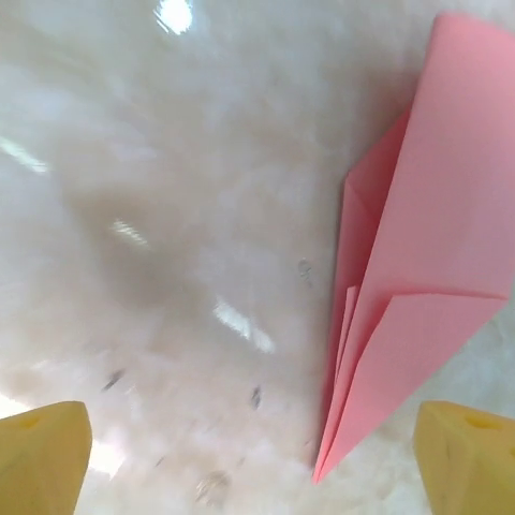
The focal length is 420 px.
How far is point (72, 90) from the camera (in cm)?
13.1
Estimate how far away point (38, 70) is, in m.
0.126
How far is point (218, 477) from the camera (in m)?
0.173
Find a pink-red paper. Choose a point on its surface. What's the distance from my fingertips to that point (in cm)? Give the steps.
Where the fingertips would meet: pixel (254, 421), depth ≈ 9.3 cm
Pink-red paper: pixel (445, 199), depth ≈ 17.1 cm
Forward = object depth − fingertip depth = 17.1 − 9.3 = 7.8 cm
Right of the fingertips ≈ 7.8 cm
Down from the fingertips ≈ -6.1 cm
Straight-line distance = √(forward² + right² + down²) = √(7.8² + 7.8² + (-6.1)²) = 12.6 cm
